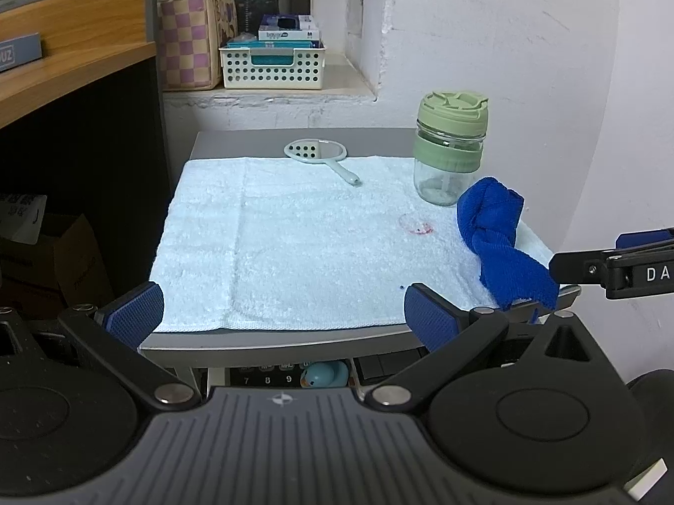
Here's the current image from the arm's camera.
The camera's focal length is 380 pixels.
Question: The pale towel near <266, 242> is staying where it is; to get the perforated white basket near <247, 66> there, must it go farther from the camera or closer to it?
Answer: Closer.

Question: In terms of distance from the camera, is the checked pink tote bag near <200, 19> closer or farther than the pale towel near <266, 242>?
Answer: Farther.

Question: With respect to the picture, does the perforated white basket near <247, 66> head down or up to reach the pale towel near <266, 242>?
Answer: Down.

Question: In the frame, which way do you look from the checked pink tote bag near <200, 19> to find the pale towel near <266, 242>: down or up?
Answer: Down.

